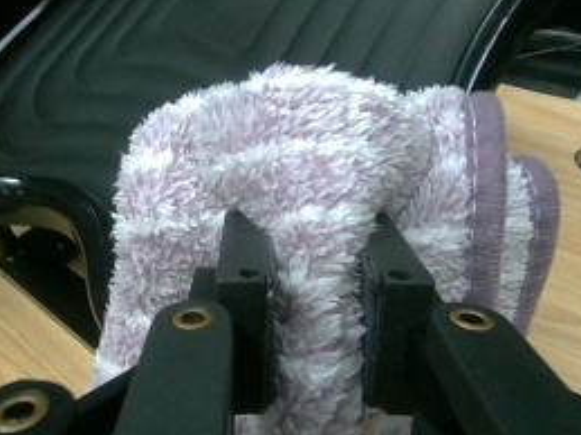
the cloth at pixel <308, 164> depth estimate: 99 mm
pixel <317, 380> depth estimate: 86 mm
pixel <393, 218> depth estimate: 114 mm
